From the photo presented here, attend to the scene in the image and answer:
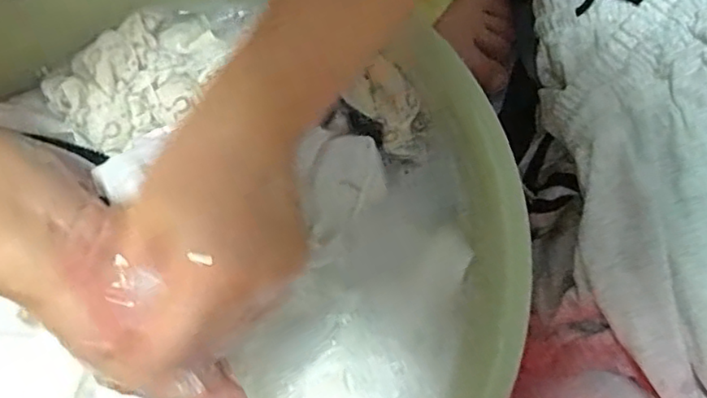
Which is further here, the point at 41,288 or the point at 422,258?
the point at 422,258

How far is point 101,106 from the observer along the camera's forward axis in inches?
16.11

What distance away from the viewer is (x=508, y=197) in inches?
13.62

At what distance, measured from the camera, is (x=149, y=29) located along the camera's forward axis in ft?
1.359

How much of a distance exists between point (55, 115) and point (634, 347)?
0.390 metres

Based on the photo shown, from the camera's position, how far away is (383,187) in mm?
388

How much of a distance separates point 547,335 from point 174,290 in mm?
264

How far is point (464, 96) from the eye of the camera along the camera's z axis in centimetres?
35.6

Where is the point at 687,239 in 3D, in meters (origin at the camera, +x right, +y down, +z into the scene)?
(0.193, 0.024, 0.336)

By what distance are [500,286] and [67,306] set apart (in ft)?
0.717

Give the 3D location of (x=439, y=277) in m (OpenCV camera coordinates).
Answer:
(0.054, 0.048, 0.376)

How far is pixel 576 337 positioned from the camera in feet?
1.297

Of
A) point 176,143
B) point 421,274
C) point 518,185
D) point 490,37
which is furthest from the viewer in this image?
point 490,37

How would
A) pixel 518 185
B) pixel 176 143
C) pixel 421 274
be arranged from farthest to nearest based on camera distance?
pixel 421 274 > pixel 518 185 > pixel 176 143

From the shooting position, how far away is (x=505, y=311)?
34.5 centimetres

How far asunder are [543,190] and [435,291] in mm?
103

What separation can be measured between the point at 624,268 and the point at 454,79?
15.1cm

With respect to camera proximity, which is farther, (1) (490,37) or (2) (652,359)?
(1) (490,37)

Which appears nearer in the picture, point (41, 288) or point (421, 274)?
point (41, 288)

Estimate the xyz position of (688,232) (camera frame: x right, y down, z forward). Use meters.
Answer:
(0.194, 0.020, 0.336)

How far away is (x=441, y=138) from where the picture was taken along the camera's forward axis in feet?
1.248

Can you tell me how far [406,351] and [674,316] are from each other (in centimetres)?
15.9

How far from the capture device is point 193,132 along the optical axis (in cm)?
27.6
